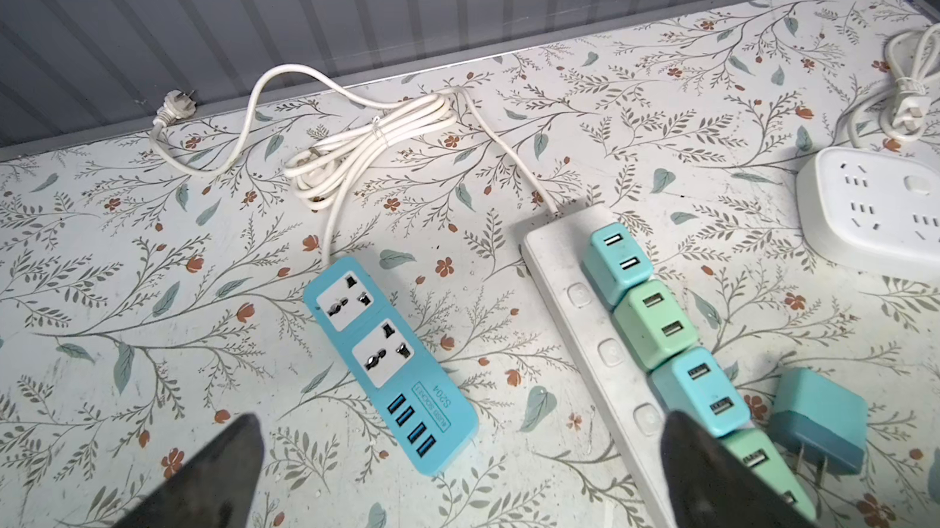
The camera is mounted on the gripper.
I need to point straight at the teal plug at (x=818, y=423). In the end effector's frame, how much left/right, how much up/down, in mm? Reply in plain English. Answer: Aligning the claw with the teal plug at (x=818, y=423) in the gripper's frame takes 225 mm right and 137 mm down.
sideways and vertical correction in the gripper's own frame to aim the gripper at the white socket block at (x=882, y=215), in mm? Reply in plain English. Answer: To center the white socket block at (x=882, y=215) on the tool axis, the gripper moves 333 mm right and 58 mm down.
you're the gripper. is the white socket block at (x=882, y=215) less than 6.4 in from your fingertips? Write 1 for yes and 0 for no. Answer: 0
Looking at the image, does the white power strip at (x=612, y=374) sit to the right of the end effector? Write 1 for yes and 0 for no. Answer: 1
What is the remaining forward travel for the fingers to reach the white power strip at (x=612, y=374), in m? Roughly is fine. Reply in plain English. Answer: The axial distance from the jaws to the white power strip at (x=612, y=374) is 0.13 m.
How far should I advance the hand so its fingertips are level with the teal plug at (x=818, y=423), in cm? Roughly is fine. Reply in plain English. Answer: Counting only the direction the gripper points, the teal plug at (x=818, y=423) is ahead of the jaw tips by 10 cm.
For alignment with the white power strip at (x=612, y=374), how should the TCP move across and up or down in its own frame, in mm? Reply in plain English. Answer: Aligning the claw with the white power strip at (x=612, y=374) in the gripper's frame takes 104 mm right and 126 mm down.
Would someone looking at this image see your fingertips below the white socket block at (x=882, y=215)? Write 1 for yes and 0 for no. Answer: 1.
